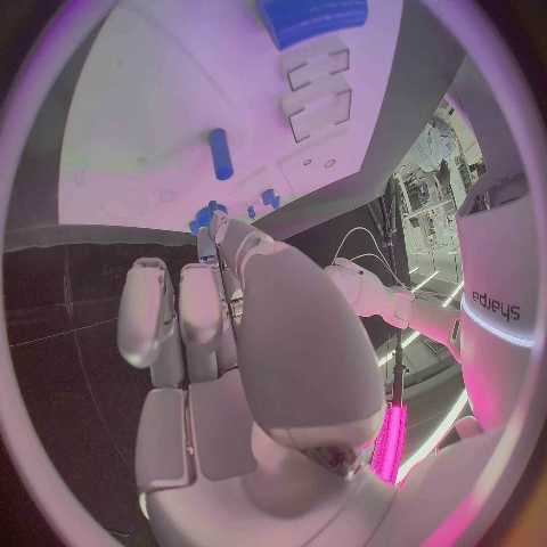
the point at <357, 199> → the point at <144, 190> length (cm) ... 66
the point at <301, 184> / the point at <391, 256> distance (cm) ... 65
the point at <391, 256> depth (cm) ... 62
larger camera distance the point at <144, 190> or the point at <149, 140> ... point at <144, 190>
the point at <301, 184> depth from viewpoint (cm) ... 28
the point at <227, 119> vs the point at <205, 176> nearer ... point at <227, 119>
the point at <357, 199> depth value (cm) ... 53
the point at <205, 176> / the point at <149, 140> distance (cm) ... 9
